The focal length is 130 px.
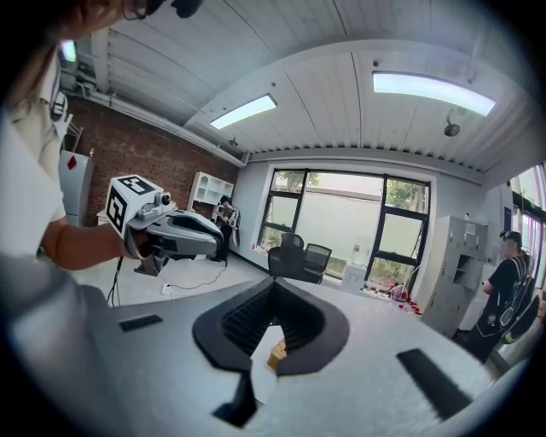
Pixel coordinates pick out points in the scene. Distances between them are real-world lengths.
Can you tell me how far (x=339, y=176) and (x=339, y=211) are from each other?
0.812m

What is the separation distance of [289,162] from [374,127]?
6.404 feet

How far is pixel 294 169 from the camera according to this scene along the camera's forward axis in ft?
10.710

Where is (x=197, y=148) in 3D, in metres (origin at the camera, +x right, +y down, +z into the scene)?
(-1.910, -1.625, 2.696)

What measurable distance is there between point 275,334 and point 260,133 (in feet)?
10.231

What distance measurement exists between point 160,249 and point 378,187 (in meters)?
3.168

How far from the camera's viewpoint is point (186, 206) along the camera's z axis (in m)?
2.797

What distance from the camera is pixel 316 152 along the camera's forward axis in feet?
8.354

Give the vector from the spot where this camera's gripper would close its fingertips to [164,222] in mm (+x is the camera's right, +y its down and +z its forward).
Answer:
(-156, -41, 49)

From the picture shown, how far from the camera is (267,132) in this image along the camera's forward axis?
7.926ft

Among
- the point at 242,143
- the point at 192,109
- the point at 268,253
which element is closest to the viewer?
the point at 268,253

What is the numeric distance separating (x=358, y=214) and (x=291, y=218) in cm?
156.6

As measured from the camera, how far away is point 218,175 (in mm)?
3360

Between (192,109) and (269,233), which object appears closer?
(192,109)

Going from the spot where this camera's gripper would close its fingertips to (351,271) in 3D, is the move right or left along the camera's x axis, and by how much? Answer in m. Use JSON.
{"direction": "right", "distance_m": 1.229}

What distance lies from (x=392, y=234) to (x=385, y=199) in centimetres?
70.6

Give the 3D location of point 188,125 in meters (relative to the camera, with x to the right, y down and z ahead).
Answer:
(-1.794, -1.857, 2.039)

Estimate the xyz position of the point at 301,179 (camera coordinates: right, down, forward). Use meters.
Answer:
(0.689, -0.891, 3.177)

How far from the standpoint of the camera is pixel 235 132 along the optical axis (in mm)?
2568

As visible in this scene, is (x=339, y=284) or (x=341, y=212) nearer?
(x=339, y=284)

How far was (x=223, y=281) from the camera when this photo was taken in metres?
2.122

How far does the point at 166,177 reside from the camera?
228.8 centimetres

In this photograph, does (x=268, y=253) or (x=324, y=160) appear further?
(x=324, y=160)

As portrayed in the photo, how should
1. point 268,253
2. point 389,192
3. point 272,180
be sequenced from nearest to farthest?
point 268,253, point 389,192, point 272,180

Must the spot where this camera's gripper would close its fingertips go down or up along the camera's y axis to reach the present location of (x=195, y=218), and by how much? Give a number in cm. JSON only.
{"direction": "up", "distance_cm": 4.5}

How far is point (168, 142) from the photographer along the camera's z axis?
2.110 m

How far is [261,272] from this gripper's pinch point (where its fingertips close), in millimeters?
3167
